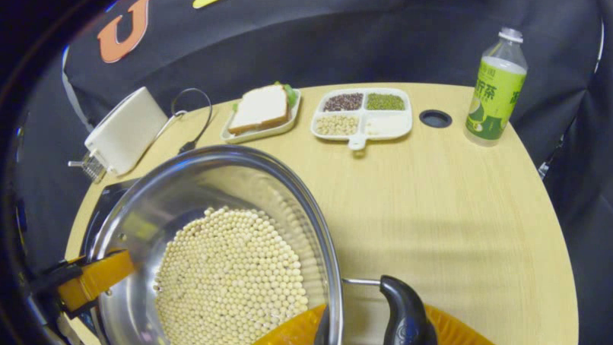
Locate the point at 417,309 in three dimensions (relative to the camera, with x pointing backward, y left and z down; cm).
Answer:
(-9.0, -5.1, 7.4)

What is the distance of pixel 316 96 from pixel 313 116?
0.116m

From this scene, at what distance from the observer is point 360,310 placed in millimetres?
194

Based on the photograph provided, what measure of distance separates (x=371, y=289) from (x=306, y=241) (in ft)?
0.325

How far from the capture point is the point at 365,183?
1.004ft

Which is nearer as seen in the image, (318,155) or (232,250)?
(232,250)

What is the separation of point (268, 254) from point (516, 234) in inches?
10.66

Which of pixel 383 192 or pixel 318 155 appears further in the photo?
pixel 318 155

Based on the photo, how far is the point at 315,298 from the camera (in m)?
0.158

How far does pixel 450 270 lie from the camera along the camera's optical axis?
0.193 m

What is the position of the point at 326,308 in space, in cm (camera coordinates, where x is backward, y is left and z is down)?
(-11.6, -0.7, 8.5)

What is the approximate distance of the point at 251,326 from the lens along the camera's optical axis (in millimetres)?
168

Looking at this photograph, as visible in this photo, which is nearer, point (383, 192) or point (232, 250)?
point (232, 250)

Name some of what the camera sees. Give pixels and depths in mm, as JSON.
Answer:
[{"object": "pot", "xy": [182, 188], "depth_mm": 242}, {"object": "green bottle", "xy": [494, 90], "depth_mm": 228}]

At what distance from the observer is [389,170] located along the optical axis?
12.22 inches

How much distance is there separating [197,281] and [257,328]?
0.090 m

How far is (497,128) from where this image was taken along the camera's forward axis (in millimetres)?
264

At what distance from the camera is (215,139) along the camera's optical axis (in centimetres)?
49.2
